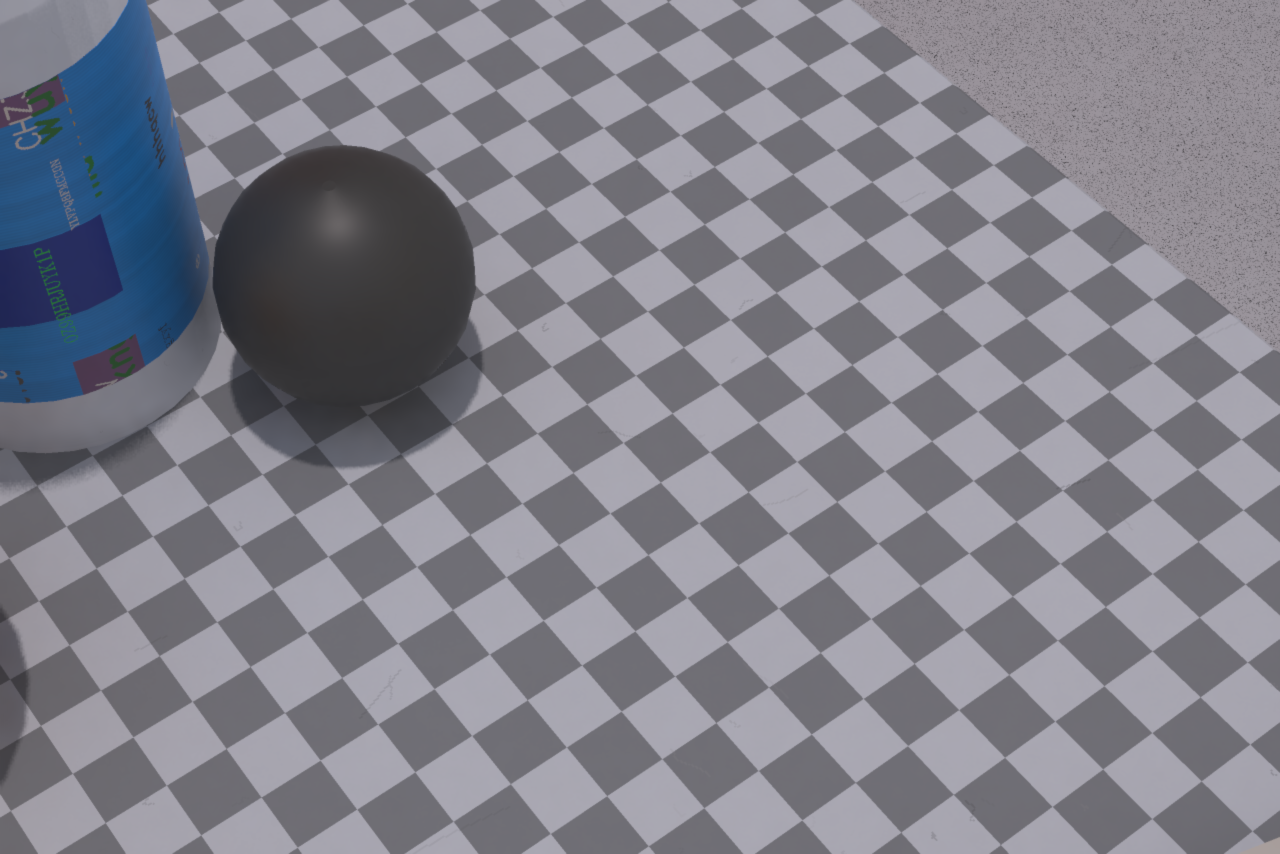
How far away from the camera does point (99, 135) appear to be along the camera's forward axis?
0.356 metres

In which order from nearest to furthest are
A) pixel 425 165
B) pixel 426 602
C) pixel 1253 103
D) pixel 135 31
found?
pixel 135 31, pixel 426 602, pixel 425 165, pixel 1253 103

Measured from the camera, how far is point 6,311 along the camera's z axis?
1.227ft

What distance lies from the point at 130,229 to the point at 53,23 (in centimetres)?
4.9

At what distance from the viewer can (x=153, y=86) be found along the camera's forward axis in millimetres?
369

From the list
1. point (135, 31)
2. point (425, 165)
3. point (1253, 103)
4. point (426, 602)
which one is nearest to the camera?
point (135, 31)

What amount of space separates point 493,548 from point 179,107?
5.23 inches

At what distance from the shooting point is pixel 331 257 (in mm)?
376

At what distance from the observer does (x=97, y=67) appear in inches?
13.71

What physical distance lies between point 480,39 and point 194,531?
0.448ft

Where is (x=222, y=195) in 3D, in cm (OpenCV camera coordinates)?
(-8.5, -4.7, 44.5)

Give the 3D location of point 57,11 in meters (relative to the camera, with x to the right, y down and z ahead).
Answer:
(-0.089, -0.063, 0.334)

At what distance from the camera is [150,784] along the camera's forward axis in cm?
36.3

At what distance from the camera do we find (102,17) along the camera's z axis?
34.5cm

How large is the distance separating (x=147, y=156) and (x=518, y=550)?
9.4 centimetres

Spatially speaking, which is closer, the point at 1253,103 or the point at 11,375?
the point at 11,375

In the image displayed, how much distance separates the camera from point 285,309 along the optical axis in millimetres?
378

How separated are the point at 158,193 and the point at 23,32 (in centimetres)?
5.1

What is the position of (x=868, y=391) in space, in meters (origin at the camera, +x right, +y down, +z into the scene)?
(0.043, -0.007, 0.413)

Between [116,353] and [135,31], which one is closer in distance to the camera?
[135,31]

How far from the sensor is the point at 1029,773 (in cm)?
36.3

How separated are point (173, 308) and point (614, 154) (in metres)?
0.102
